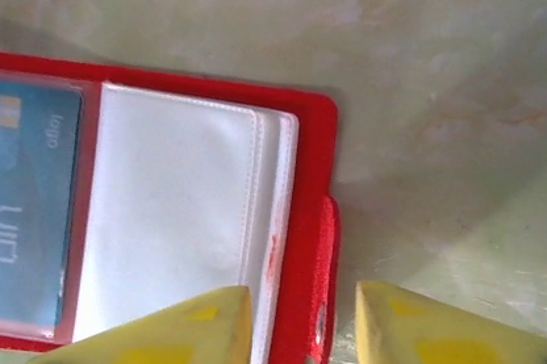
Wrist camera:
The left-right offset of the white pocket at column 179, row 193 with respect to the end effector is 0.039 m left.
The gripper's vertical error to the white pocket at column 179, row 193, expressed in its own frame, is 0.024 m down.
